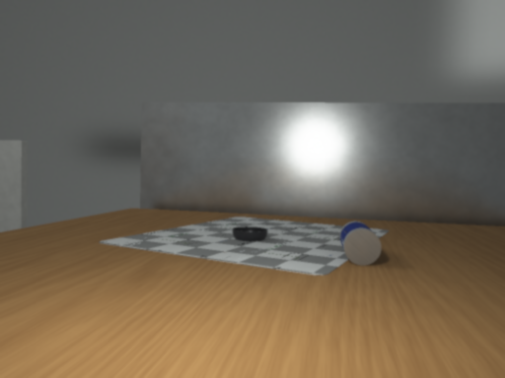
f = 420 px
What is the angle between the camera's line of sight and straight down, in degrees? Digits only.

87

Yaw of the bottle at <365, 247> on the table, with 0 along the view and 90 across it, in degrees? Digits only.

8

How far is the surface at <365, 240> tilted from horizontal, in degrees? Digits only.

90

